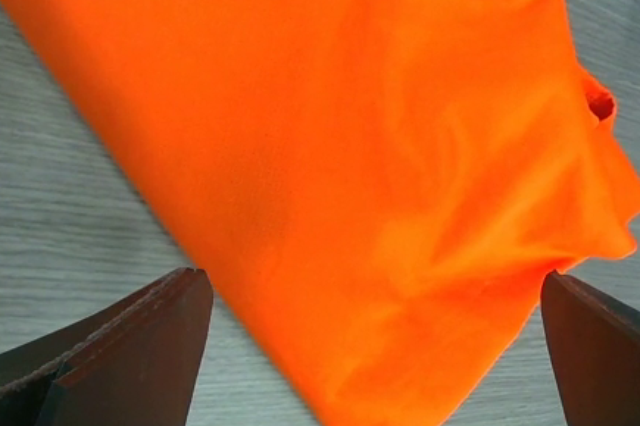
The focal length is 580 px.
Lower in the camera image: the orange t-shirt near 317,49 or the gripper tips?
The gripper tips.
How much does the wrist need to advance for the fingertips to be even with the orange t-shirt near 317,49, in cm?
About 9.5 centimetres.
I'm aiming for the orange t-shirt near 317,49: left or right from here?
Left.
